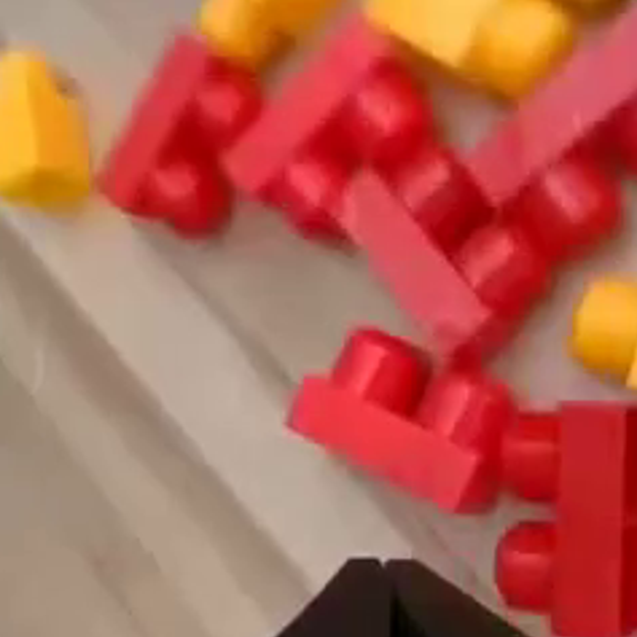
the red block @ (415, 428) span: 0.059 m
